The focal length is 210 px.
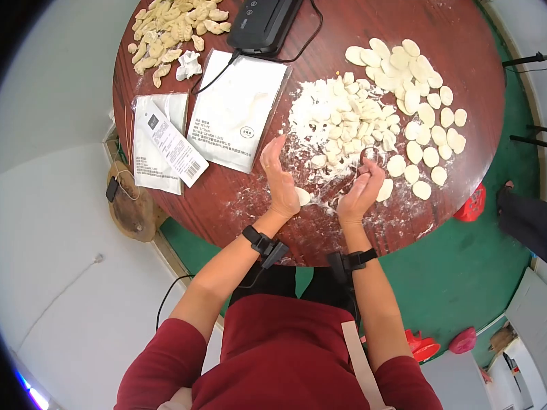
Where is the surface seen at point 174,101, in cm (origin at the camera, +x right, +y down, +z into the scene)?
(-24.2, -24.3, 41.6)

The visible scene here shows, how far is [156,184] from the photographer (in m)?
0.511

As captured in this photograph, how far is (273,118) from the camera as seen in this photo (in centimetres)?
42.1

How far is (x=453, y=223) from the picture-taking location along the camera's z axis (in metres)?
1.057

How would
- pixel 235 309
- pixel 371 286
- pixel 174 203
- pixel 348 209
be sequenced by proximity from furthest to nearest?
pixel 174 203, pixel 235 309, pixel 348 209, pixel 371 286

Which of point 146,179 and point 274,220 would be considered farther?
point 146,179

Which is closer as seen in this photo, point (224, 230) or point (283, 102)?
point (283, 102)

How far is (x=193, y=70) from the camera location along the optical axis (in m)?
0.389

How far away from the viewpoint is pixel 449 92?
1.020ft

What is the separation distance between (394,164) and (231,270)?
0.407m

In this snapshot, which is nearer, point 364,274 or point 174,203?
point 364,274

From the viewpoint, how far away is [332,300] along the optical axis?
23.89 inches

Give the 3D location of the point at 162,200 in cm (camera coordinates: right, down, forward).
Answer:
(-32.7, -1.5, 55.6)

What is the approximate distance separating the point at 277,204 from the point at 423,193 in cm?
35.0

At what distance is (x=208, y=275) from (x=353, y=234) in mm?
288

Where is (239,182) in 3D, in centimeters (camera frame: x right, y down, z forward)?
(-8.1, -5.3, 49.0)

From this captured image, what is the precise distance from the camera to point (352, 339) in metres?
0.293

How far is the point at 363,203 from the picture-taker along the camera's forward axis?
0.379 m

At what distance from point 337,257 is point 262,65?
17.20 inches

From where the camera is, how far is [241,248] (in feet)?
1.283

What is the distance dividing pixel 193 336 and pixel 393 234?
49.1 cm

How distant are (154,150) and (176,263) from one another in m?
1.320

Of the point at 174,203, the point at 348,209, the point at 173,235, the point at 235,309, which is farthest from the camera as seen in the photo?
the point at 173,235
